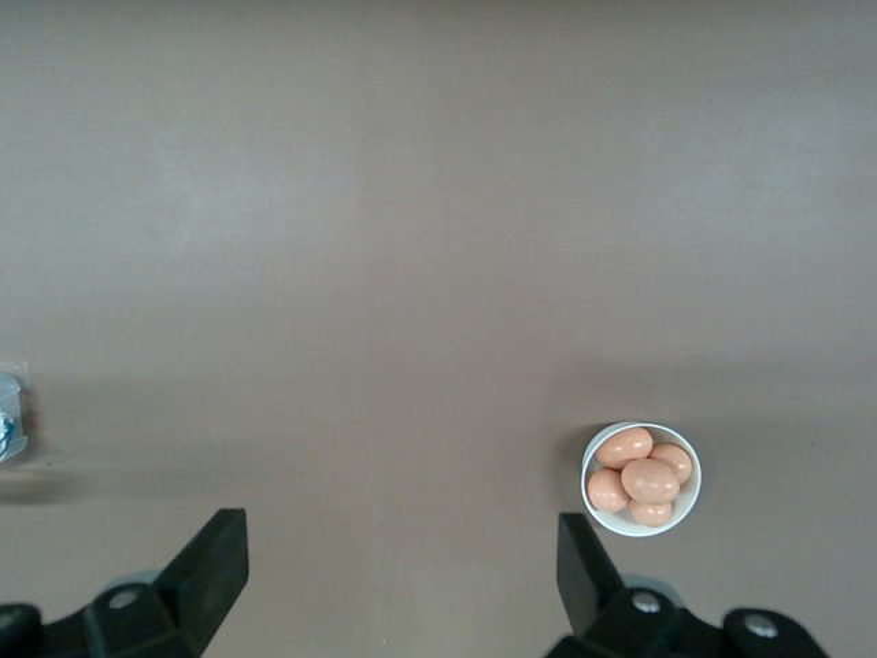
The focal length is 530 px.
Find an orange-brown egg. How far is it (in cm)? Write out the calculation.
Pixel: (607, 494)
Edge pixels: (597, 471), (615, 512)
Span in pixels = sqrt((615 - 597)^2 + (512 - 471)^2) = 45 px
True span ≈ 4.3 cm
Depth = focal length * true span / span in pixels = 530 * 4.3 / 45 = 50.6 cm
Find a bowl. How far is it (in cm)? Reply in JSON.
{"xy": [620, 521], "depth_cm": 54.1}
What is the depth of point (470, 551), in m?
0.593
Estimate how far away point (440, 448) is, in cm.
57.8
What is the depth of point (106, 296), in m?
0.563
